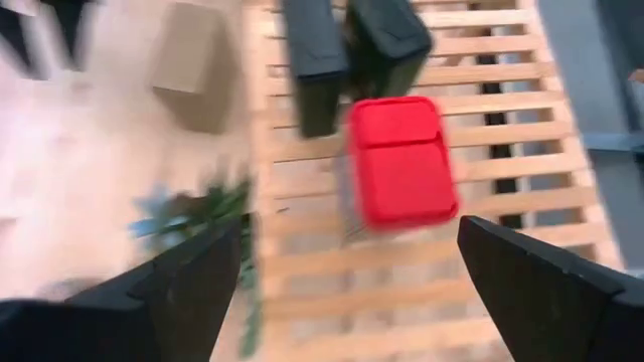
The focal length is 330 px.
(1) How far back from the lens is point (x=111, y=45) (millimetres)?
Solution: about 436 mm
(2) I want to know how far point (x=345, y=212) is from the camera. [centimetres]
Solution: about 22.5 cm
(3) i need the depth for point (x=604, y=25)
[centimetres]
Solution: about 148.3 cm
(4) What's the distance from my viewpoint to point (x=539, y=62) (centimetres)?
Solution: about 26.6 cm
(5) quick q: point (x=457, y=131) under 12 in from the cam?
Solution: yes
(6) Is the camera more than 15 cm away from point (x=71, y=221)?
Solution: yes
